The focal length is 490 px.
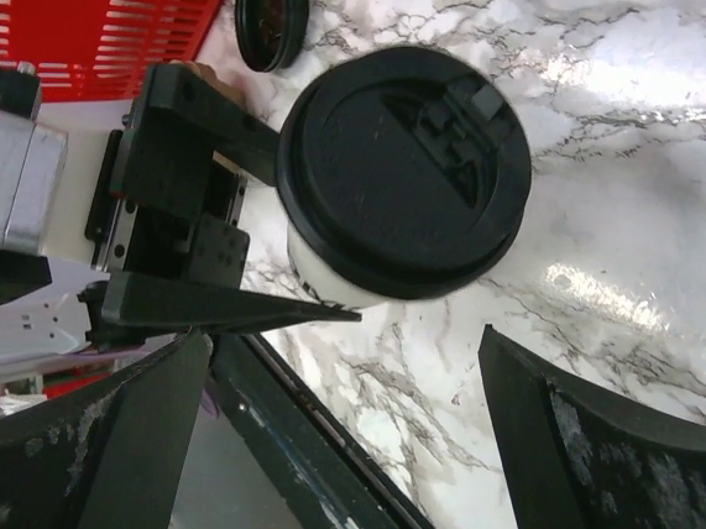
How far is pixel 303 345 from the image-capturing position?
47.5 centimetres

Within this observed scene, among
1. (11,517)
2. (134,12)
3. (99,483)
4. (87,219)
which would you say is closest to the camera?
(11,517)

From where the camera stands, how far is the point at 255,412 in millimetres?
568

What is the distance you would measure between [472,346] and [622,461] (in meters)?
0.255

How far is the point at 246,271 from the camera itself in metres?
0.547

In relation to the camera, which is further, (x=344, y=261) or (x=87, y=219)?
(x=87, y=219)

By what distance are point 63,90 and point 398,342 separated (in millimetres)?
465

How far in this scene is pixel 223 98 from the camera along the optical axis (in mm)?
226

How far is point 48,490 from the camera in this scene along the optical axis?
0.074 m

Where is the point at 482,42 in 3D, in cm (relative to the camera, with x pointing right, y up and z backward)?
(7.7, 13.1, -28.7)

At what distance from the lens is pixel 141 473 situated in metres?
0.104

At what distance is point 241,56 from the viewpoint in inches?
17.91

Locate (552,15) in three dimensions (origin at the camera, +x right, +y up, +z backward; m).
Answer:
(0.104, 0.130, -0.254)

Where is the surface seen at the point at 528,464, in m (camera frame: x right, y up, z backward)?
(0.039, -0.044, -0.105)

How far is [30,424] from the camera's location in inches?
3.18

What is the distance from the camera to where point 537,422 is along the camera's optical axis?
100 millimetres

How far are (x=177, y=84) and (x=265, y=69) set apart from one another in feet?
0.831

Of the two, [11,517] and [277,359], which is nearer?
[11,517]

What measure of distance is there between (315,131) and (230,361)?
503 millimetres

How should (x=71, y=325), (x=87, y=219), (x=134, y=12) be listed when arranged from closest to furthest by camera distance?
(x=87, y=219)
(x=134, y=12)
(x=71, y=325)

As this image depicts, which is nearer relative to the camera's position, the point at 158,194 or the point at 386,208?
the point at 386,208

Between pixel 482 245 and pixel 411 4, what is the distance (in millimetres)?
240

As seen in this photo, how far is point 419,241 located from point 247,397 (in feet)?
1.589
